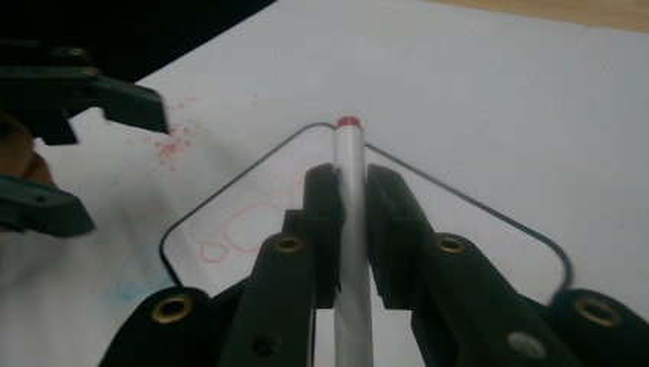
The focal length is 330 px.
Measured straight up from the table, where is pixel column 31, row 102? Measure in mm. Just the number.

107

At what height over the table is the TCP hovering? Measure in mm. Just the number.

85

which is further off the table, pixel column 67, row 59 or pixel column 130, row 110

pixel column 67, row 59

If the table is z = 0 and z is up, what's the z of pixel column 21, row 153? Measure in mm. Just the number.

88

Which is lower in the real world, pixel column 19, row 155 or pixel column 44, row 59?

pixel column 19, row 155

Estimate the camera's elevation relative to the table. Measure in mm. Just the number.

173

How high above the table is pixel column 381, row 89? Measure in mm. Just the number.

0

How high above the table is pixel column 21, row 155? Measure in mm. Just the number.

87

